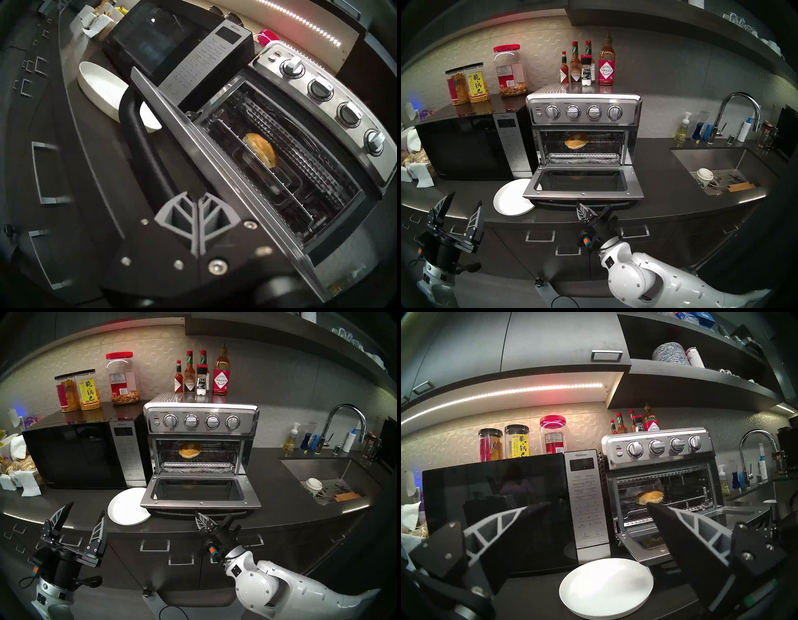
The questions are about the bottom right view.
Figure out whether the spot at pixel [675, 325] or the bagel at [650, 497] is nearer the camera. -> The bagel at [650, 497].
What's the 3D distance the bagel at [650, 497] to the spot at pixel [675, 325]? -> 93.7 cm.
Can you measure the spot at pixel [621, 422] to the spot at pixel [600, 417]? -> 17.1 cm.
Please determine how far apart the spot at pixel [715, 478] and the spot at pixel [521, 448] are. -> 71.2 cm.
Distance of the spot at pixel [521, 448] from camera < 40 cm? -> No.
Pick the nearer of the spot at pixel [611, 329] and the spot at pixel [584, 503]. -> The spot at pixel [584, 503].
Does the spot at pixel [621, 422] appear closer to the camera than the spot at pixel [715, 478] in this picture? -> No.
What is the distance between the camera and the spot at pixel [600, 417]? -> 83.7 cm.
